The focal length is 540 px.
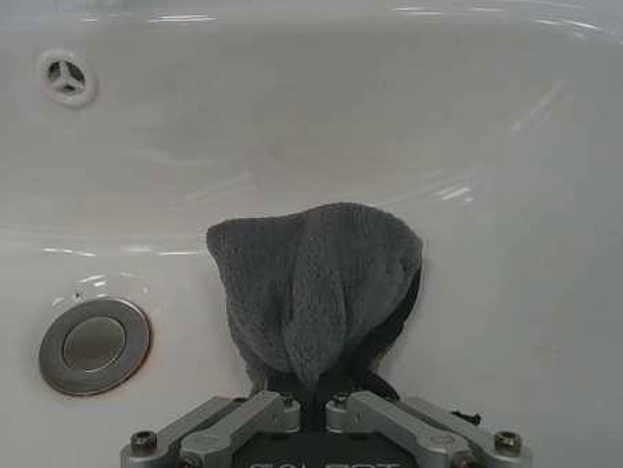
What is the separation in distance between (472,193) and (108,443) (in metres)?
0.21

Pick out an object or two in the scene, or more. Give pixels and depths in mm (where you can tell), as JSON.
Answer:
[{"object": "dark grey towel", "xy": [314, 286]}, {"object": "round metal drain plug", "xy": [95, 345], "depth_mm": 277}, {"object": "washbasin", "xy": [564, 203]}]

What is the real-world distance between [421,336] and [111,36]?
0.674 ft

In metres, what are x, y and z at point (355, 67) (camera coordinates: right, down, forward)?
(0.020, -0.076, 0.253)

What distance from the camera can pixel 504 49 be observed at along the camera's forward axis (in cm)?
23.8

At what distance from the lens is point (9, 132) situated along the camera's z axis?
0.28m

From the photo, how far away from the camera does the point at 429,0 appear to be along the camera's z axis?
0.810ft

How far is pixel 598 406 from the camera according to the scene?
0.23m

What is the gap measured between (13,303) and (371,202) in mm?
205

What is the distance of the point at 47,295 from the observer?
293 millimetres

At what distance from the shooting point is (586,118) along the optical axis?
22.5 centimetres

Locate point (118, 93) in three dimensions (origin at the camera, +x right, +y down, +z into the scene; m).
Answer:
(-0.095, -0.069, 0.265)

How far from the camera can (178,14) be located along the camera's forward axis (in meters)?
0.25

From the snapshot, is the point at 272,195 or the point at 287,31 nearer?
the point at 287,31

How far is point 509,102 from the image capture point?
0.795 ft

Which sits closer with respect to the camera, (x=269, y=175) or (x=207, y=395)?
(x=207, y=395)

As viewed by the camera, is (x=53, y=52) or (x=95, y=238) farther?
(x=95, y=238)

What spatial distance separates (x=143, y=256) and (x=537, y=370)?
211mm
